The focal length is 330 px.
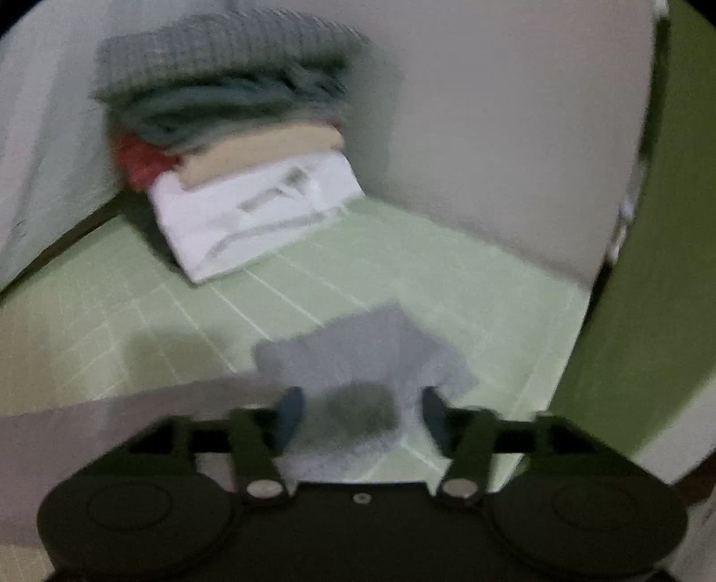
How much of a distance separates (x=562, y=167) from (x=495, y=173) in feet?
0.28

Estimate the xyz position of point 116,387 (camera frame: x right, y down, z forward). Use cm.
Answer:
(-24.0, 7.1, 24.4)

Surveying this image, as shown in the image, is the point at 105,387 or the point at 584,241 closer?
the point at 105,387

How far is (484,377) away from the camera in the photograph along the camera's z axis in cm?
21.3

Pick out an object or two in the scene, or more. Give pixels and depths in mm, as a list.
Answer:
- pale wall (492, 125): 321 mm
- green cloth (134, 309): 344 mm

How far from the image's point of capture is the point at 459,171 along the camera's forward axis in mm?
371

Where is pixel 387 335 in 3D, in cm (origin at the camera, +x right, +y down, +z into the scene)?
(1.5, 1.8, 25.7)

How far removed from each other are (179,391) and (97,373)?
0.14 meters

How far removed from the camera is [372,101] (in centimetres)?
36.4

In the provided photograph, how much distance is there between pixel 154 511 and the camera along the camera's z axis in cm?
4.1

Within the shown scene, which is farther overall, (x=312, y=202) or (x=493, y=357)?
(x=312, y=202)

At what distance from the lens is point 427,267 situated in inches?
12.56

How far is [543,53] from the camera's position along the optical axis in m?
0.22

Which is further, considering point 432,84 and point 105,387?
point 432,84

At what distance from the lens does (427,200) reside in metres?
0.41

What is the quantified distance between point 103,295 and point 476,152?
1.803ft

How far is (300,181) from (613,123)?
0.33 meters

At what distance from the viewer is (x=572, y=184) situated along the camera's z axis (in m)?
0.29
